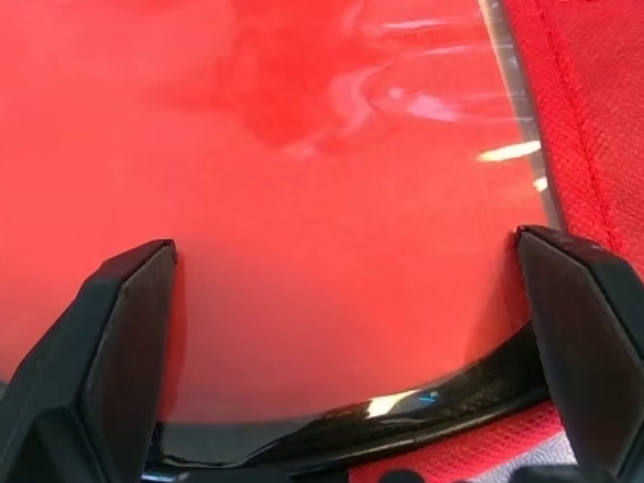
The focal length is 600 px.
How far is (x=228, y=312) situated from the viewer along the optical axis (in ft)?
0.380

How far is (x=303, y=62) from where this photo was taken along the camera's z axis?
0.140 meters

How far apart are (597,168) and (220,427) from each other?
0.091 m

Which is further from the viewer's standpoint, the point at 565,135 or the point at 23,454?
the point at 565,135

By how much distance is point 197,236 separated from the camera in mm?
123

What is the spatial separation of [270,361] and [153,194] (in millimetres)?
45

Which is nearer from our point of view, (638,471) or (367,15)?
(638,471)

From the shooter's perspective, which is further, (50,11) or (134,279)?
(50,11)

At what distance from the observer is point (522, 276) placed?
11.6 cm

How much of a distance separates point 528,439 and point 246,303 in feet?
0.186

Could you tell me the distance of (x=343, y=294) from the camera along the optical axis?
116 mm

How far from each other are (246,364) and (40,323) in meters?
0.043

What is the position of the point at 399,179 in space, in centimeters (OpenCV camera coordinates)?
(1.6, -1.3, 12.5)

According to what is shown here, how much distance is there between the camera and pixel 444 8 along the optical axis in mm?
145

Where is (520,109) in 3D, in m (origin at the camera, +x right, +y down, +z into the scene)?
(0.043, -0.029, 0.132)

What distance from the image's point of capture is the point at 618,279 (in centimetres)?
8.9

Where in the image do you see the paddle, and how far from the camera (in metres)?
(228, 158), 0.130 metres

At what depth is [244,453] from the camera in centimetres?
10.6
